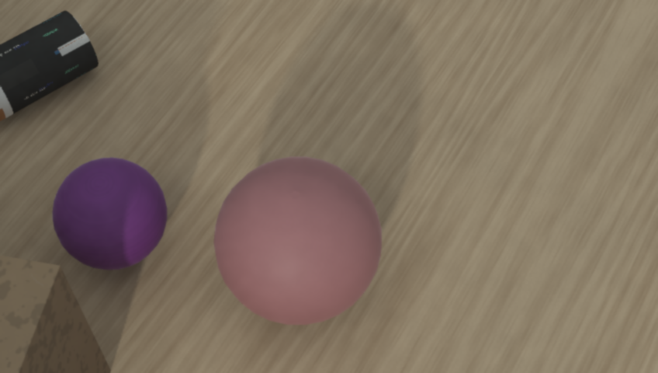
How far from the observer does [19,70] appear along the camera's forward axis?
384 mm

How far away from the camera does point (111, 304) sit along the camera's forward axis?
354mm

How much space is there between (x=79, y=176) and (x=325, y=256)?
0.093 metres

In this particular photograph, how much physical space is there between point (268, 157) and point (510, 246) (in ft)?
0.327

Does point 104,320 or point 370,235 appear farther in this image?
point 104,320

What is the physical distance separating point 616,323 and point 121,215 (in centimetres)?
17.6

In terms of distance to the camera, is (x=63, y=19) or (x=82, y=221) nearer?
(x=82, y=221)

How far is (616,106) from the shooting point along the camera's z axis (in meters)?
0.402

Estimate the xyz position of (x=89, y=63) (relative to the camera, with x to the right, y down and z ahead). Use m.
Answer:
(-0.097, -0.050, 0.400)

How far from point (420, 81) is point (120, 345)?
0.529 feet

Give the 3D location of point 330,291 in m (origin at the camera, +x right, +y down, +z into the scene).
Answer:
(0.001, 0.033, 0.314)

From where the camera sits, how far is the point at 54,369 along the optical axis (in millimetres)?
286

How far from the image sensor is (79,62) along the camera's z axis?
396 millimetres

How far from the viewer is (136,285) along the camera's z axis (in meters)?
0.358

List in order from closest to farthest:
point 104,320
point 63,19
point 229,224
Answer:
point 229,224
point 104,320
point 63,19

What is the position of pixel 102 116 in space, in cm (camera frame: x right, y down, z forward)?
(-9.2, -2.8, 40.1)

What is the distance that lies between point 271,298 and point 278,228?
0.024 metres

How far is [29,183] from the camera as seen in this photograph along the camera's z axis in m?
0.383

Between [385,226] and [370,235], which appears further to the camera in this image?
[385,226]

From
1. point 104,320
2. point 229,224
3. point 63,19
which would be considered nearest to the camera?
point 229,224

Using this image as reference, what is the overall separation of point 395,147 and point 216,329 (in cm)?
10.2

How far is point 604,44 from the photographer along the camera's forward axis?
1.377 feet

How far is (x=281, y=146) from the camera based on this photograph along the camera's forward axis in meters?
0.392
